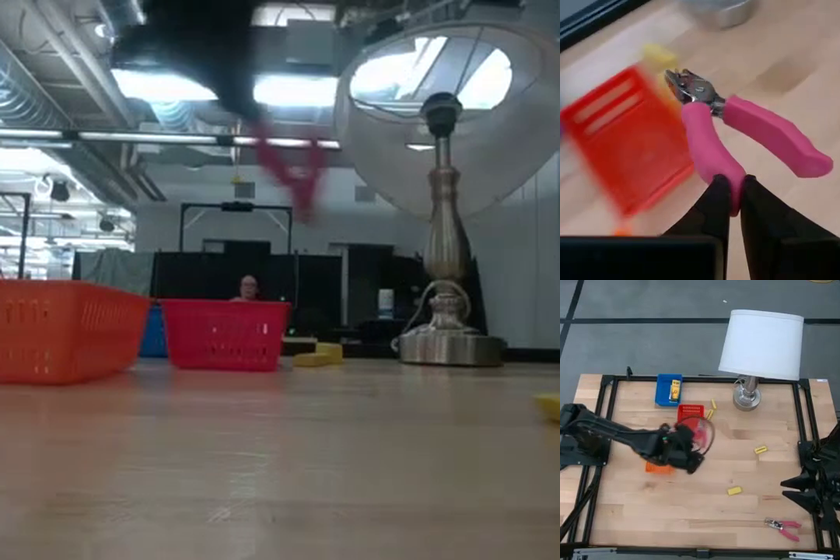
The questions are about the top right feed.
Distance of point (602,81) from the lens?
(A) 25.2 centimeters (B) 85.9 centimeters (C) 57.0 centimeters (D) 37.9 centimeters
D
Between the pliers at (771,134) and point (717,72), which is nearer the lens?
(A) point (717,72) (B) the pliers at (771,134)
B
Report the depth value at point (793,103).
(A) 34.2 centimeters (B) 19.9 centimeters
A
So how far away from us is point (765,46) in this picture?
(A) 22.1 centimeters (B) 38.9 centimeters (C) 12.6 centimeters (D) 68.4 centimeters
B
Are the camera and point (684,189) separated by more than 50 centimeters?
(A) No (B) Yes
A
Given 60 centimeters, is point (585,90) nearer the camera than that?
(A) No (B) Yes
B
